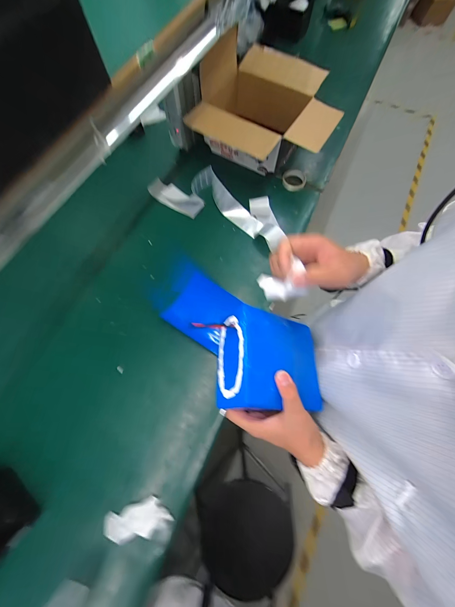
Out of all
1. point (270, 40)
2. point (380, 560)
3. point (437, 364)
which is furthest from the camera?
point (270, 40)

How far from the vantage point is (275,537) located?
0.893 m

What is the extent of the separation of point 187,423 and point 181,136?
1.000 meters

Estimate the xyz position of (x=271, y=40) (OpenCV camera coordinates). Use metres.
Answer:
(0.212, -1.259, 1.114)

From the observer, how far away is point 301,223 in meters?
0.823

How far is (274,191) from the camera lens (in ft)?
2.938

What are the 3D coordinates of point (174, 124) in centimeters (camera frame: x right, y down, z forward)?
(-19.1, -64.4, 83.8)

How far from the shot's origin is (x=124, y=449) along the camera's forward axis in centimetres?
61.2

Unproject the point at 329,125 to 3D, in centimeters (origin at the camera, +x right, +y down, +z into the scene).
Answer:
(34.5, -60.4, 78.9)

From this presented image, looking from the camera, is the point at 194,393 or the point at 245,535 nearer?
the point at 194,393

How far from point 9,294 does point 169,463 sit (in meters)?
0.802

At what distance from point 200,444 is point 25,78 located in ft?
2.512

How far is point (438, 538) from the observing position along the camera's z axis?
203 millimetres

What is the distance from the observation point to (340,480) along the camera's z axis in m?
0.291

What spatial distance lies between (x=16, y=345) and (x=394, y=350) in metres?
1.123

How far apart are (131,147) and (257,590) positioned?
166.3cm

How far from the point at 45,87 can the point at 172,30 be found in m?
0.345

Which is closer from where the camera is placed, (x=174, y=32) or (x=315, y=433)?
(x=315, y=433)

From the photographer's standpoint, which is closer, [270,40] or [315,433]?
[315,433]

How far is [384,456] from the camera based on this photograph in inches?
10.41

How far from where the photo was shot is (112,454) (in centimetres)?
60.6

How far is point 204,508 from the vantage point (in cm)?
93.0

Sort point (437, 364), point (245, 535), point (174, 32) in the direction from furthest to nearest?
point (245, 535) → point (174, 32) → point (437, 364)
